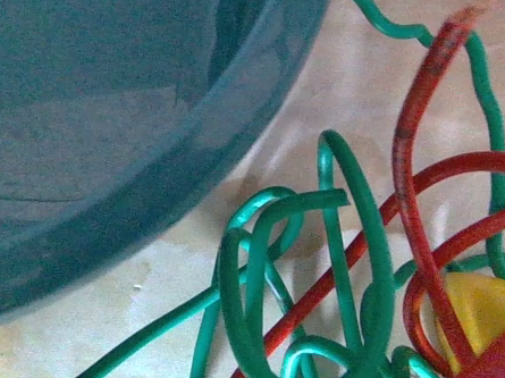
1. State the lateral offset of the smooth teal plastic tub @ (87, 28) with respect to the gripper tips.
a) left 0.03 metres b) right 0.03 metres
a
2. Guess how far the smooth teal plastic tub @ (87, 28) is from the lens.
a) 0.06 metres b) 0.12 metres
b
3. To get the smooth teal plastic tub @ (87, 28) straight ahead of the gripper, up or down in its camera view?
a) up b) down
a
